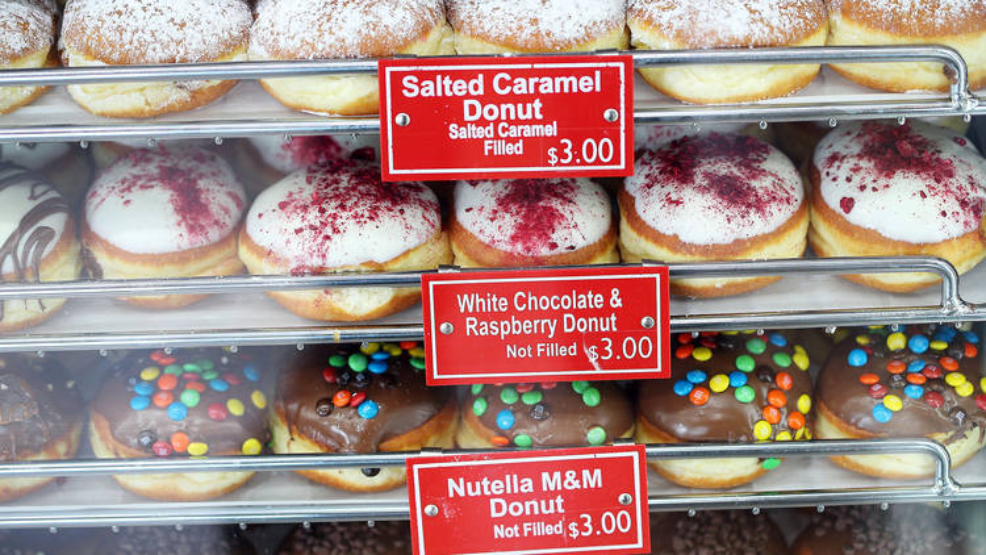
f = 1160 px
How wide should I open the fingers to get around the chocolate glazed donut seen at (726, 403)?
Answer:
Somewhere near 9.4 cm.
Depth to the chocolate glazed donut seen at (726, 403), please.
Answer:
Maybe 56.7 cm.
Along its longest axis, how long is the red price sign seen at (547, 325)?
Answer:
About 10.9 cm, I think.
